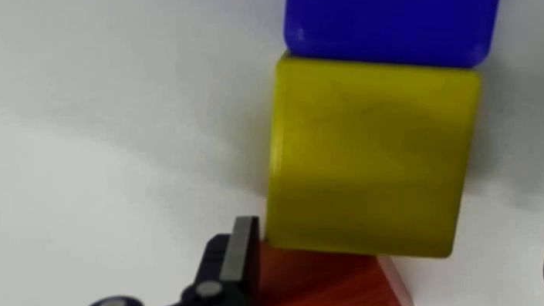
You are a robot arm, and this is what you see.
- depth from camera for the surface at (196, 113)
(Unit: centimeters)
= 18.2
- Now find how far the surface at (140, 287) is from the surface at (510, 100). (Unit: centimeters)
= 14.8
- Can you measure the surface at (315, 3) to the surface at (333, 159), in centimeters?
= 3.7
